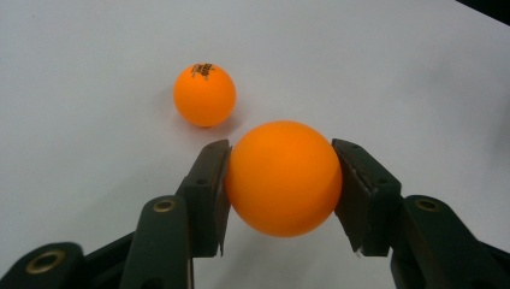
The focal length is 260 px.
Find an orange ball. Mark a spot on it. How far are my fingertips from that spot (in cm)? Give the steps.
Where the fingertips would meet: at (277, 161), depth ≈ 11.4 cm
Orange ball: at (284, 172), depth ≈ 6.9 cm
Ahead = object depth - fingertip depth = 6.9 - 11.4 = -4.5 cm
Right of the fingertips ≈ -0.2 cm
Down from the fingertips ≈ 0.0 cm
Straight-line distance = √(ahead² + right² + down²) = √((-4.5)² + (-0.2)² + 0.0²) = 4.5 cm
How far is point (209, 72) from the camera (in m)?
0.153
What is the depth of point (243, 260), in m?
0.140
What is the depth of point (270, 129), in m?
0.077
